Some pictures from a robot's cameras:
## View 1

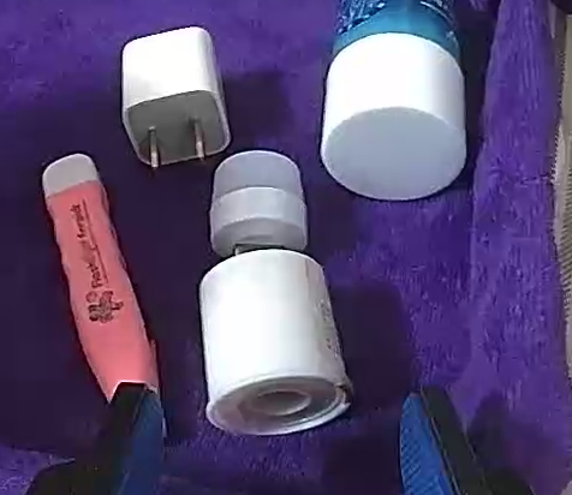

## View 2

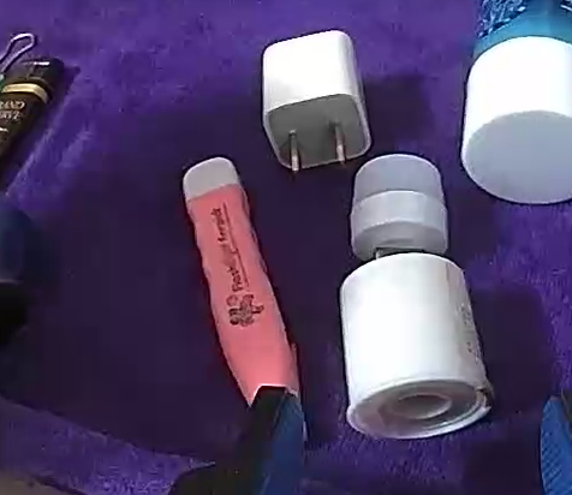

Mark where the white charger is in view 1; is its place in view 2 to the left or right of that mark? right
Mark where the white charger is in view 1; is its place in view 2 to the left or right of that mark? right
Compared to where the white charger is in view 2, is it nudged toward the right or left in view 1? left
